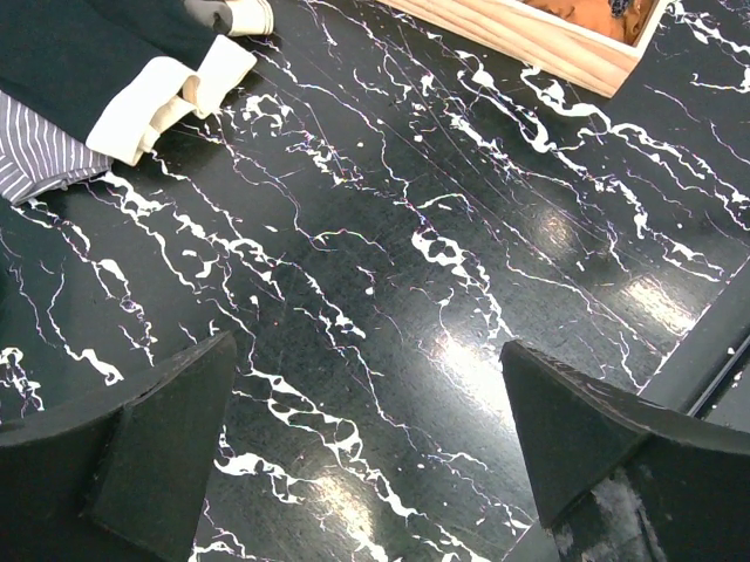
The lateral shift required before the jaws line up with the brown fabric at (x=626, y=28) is 0.202 meters right.
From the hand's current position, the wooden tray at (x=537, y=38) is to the right.
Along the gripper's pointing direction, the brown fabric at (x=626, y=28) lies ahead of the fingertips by 0.315 meters.
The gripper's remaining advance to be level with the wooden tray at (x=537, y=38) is 0.307 meters.
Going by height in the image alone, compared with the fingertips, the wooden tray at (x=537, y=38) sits higher.
